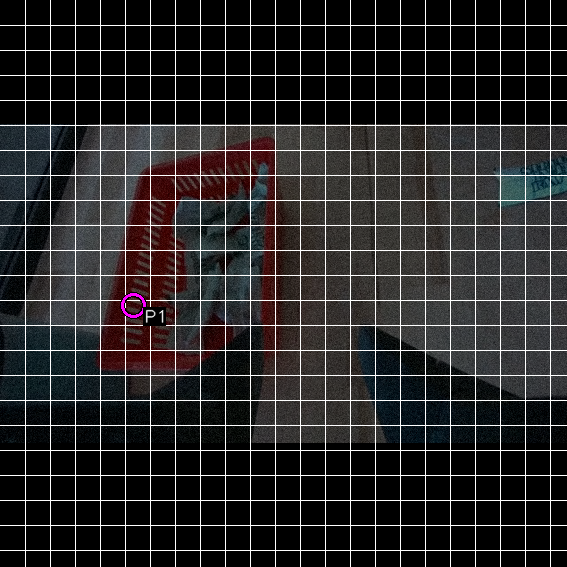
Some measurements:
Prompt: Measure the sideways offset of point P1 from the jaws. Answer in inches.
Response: I'd say 4.6 inches left.

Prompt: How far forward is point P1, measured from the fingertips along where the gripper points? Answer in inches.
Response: 3.4 inches forward.

